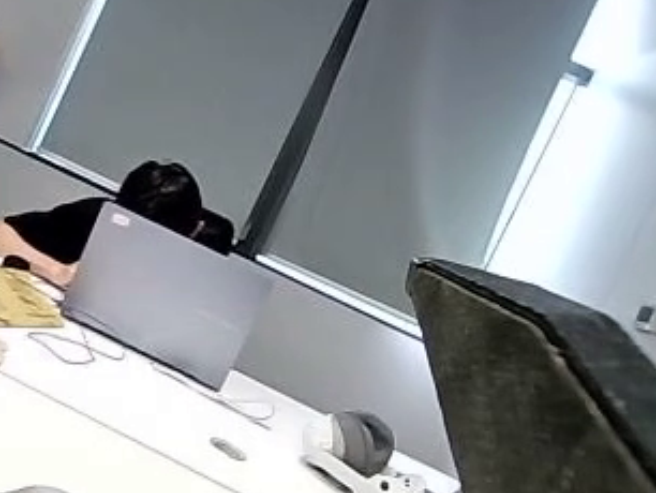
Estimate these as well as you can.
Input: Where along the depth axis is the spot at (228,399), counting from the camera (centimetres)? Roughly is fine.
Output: 107
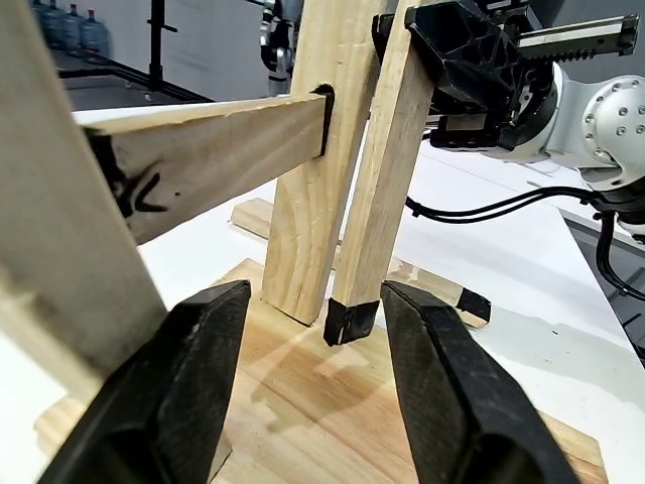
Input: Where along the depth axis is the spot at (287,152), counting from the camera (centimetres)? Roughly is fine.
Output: 12
